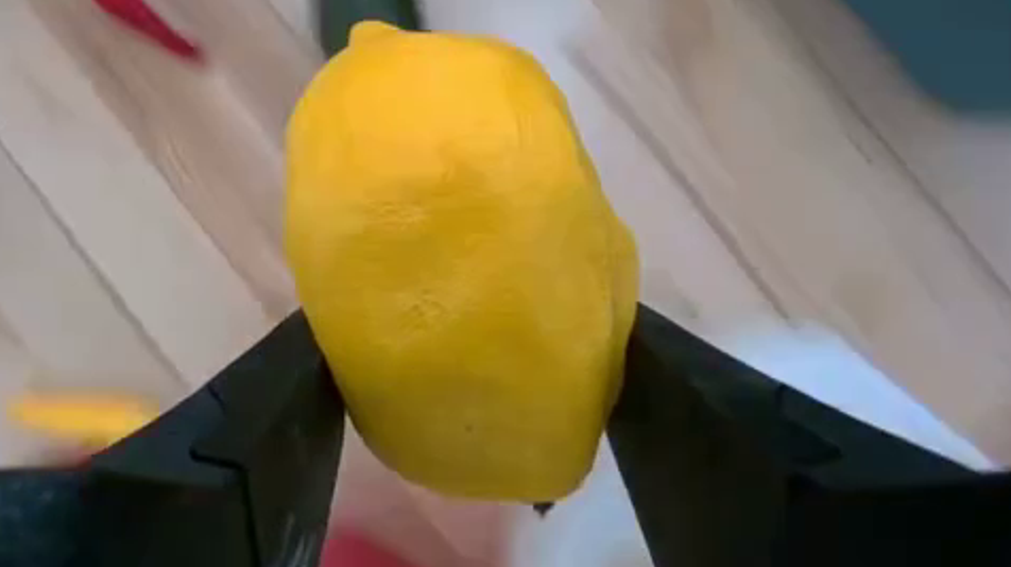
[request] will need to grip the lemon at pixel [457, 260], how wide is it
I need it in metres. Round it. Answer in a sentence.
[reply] The physical width of the lemon at pixel [457, 260] comes out to 0.05 metres.
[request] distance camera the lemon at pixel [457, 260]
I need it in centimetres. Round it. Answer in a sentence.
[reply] Measured from the camera, the lemon at pixel [457, 260] is 8 centimetres away.
